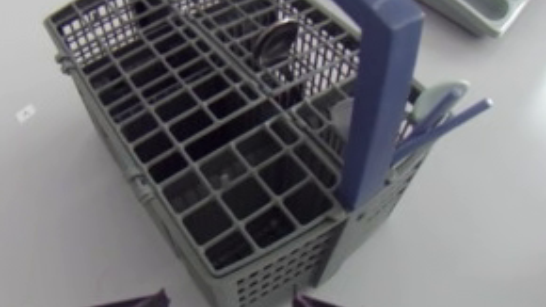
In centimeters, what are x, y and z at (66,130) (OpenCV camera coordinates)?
(-17.9, -2.2, 34.1)

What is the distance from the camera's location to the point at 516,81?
0.403 metres

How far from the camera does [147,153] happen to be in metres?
0.192

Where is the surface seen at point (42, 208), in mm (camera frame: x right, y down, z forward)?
(-181, 40, 298)

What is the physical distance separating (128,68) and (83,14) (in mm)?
64

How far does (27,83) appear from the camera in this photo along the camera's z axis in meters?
0.374

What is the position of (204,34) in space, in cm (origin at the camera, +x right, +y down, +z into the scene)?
(-3.8, -6.8, 23.4)

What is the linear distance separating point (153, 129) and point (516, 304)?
0.914ft

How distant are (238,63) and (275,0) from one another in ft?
0.206

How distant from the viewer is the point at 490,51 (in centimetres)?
42.6

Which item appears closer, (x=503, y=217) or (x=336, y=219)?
(x=336, y=219)

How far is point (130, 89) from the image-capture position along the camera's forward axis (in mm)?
210

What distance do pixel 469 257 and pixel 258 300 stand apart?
0.170m

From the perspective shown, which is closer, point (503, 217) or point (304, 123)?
point (304, 123)

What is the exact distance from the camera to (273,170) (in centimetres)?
18.8

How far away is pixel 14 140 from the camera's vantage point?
1.099 ft

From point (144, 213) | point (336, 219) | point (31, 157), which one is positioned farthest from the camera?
point (31, 157)

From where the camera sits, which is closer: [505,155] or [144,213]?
[144,213]

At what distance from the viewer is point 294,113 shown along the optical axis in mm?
203

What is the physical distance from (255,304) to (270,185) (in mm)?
78

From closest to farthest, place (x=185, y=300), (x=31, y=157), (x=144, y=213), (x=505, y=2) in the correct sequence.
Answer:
(x=185, y=300)
(x=144, y=213)
(x=31, y=157)
(x=505, y=2)

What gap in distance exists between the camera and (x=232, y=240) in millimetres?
172

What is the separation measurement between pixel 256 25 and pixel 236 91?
0.055 metres
